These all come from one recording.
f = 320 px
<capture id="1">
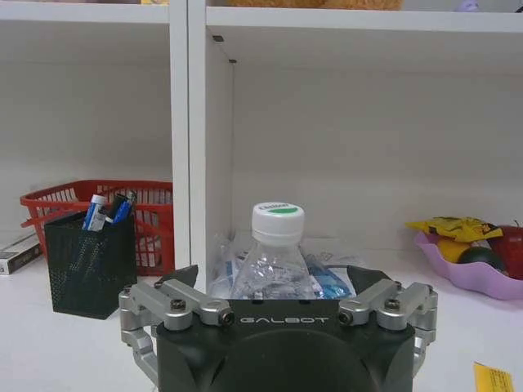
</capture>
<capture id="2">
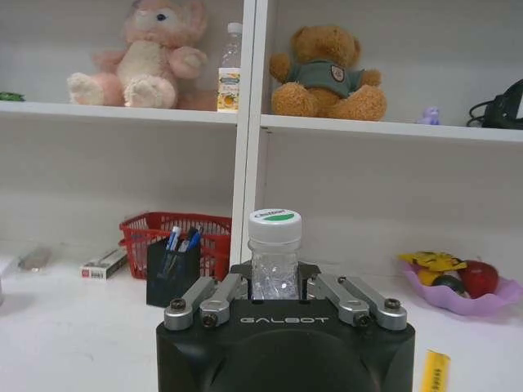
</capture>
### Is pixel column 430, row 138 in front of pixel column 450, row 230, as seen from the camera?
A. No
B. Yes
B

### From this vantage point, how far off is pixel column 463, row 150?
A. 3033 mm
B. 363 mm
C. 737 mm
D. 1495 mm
C

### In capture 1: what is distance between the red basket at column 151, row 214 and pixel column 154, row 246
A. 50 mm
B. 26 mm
A

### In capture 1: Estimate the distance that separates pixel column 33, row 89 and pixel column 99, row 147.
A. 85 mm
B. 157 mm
B

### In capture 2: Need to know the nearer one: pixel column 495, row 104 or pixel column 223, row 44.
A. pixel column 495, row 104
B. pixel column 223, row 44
A

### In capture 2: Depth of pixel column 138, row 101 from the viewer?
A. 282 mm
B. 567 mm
B

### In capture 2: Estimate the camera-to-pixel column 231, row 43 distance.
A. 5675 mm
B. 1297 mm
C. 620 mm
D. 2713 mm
C

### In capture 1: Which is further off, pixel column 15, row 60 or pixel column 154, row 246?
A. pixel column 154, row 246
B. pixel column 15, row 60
B

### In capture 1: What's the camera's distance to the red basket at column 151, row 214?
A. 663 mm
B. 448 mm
B

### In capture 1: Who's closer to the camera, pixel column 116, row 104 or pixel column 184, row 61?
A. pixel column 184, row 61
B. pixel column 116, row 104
A

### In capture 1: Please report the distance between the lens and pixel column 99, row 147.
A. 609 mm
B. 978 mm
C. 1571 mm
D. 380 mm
A

